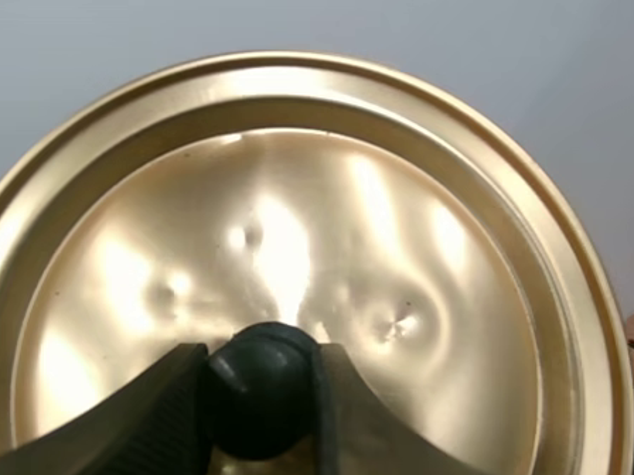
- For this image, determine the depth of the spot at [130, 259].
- around 15 cm
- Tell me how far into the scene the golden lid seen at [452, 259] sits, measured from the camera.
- around 15 cm
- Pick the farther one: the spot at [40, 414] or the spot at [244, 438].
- the spot at [40, 414]
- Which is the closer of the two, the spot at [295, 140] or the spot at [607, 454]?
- the spot at [607, 454]
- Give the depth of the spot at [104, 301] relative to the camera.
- around 15 cm
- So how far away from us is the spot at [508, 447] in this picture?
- around 14 cm
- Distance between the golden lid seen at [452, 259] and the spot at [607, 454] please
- around 6 cm
